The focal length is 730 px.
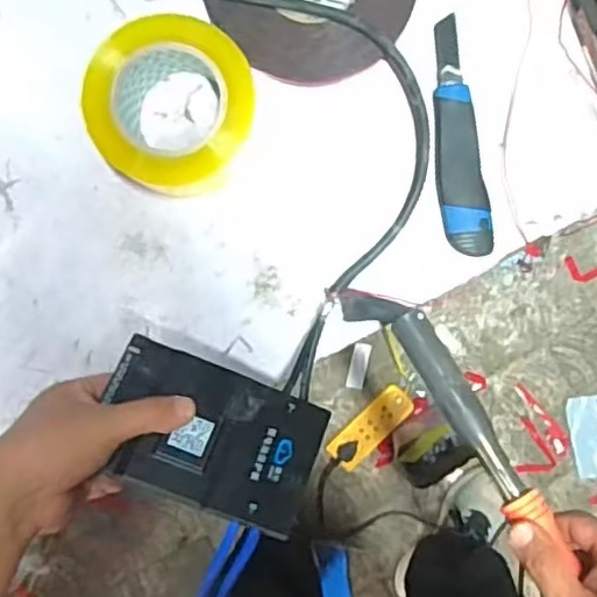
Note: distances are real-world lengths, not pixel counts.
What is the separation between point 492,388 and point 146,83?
0.90 metres

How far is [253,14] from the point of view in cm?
60.0

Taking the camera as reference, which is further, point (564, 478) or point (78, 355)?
point (564, 478)

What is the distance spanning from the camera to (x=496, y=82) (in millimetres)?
579

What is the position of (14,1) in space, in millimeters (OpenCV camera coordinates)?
(-231, -244, 629)

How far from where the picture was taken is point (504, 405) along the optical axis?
1286 mm

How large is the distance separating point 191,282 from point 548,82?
1.102 feet

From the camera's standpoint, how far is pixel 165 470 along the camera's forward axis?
20.37 inches

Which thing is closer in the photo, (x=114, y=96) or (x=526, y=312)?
(x=114, y=96)

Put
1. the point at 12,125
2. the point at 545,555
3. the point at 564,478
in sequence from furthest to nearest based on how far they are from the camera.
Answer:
1. the point at 564,478
2. the point at 12,125
3. the point at 545,555

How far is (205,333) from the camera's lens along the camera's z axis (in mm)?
607

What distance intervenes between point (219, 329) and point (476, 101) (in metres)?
0.28

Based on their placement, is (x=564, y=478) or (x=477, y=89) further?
(x=564, y=478)

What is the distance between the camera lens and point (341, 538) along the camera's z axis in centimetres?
128.0

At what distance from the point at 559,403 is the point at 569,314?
16.3 centimetres

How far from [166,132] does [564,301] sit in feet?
3.00

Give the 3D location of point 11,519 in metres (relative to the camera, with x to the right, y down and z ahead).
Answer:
(-0.167, 0.130, 0.444)

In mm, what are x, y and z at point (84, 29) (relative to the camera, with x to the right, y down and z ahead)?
(-173, -219, 619)

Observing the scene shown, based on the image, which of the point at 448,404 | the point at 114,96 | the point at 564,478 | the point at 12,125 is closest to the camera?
the point at 448,404

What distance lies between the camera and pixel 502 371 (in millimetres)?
1290

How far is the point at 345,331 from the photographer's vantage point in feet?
1.92

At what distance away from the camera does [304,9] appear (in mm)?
592

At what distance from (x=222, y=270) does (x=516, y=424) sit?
85.3cm
